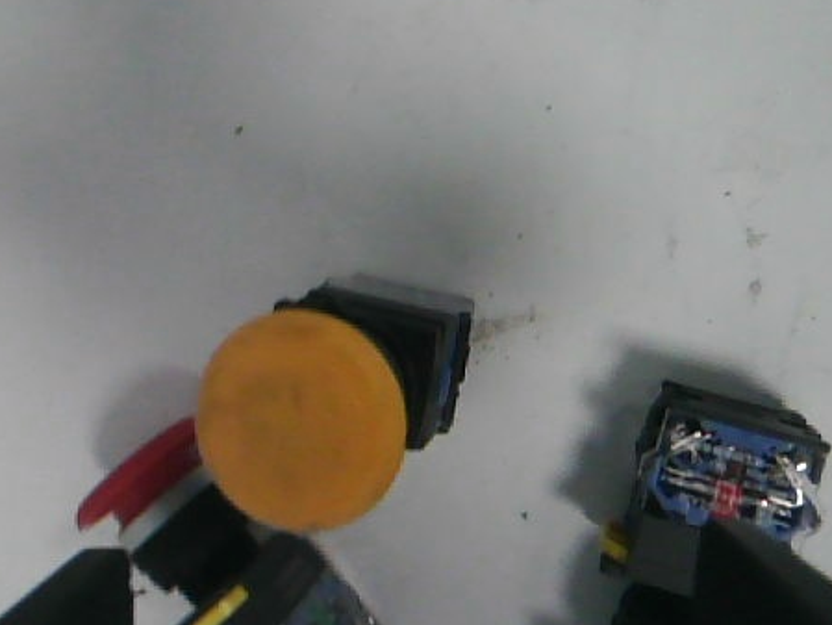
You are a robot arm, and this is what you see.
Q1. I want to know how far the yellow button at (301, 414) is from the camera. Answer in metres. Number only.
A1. 0.165

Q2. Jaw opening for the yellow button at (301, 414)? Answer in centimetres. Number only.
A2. 4.0

